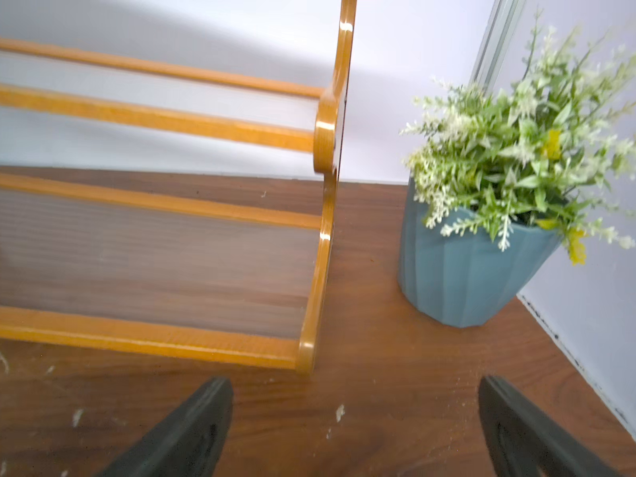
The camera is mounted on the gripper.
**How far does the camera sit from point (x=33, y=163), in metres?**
approx. 0.452 m

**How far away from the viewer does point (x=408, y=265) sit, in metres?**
approx. 0.249 m

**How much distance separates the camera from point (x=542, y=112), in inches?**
approx. 6.0 in

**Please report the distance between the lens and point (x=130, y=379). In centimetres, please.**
approx. 20.9 cm

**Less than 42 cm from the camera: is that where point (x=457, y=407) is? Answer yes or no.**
yes

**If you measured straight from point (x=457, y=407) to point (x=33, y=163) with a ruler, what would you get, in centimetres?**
approx. 63.9 cm

